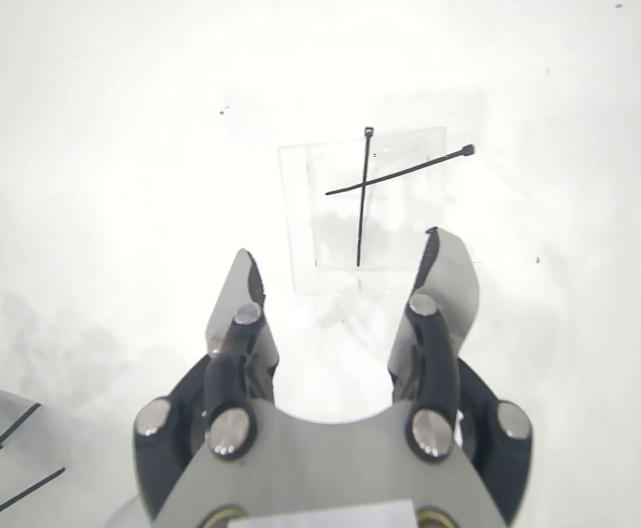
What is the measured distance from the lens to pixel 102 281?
288 millimetres

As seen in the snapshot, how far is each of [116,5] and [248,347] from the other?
0.261 m

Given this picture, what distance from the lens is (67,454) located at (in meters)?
0.413

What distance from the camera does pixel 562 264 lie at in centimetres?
14.7

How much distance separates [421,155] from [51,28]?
0.293m

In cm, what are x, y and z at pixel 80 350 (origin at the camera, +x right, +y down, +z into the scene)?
(-26.6, 9.5, 33.7)

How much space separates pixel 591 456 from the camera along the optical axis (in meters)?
0.183

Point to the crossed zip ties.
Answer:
[365,184]

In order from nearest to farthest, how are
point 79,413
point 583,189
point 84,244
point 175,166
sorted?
point 583,189
point 175,166
point 84,244
point 79,413

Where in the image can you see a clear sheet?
(300, 221)

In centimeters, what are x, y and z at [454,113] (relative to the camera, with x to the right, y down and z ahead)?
(8.1, -9.2, 14.1)

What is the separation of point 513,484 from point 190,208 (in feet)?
0.812

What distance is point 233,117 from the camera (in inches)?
7.46

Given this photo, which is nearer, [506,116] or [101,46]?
[506,116]

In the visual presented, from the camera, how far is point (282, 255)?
21.3cm

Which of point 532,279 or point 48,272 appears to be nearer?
point 532,279

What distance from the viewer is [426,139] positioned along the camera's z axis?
0.151 metres

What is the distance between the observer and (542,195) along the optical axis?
138 millimetres

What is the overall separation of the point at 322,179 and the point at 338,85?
0.060 metres
